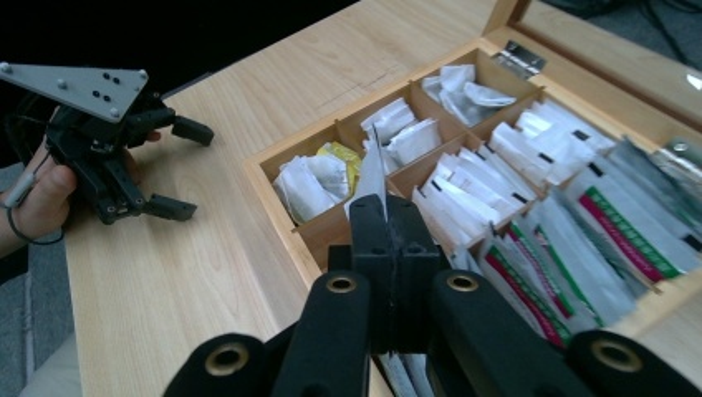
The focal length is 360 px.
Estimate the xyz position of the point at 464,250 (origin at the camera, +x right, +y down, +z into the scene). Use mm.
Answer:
(63, 28, 197)

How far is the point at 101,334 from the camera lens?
294 millimetres

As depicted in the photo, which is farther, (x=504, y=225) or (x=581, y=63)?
(x=581, y=63)

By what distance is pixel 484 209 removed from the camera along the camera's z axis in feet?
0.733

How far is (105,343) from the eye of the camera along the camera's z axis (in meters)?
0.290

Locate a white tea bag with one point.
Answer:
(370, 169)

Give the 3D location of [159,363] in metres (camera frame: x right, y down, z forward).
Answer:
(-0.145, 0.125, 0.273)

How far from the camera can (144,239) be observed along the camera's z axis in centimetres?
34.0

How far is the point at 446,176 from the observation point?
252 mm

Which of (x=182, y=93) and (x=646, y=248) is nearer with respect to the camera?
(x=646, y=248)

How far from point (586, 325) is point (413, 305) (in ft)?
0.472

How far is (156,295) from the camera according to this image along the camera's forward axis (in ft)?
1.002

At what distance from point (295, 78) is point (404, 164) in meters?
0.230

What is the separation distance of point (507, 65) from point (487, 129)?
0.070 metres

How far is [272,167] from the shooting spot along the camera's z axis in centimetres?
27.5

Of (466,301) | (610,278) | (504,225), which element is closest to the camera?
(466,301)

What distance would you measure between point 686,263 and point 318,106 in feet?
1.084

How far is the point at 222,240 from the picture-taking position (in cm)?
32.5
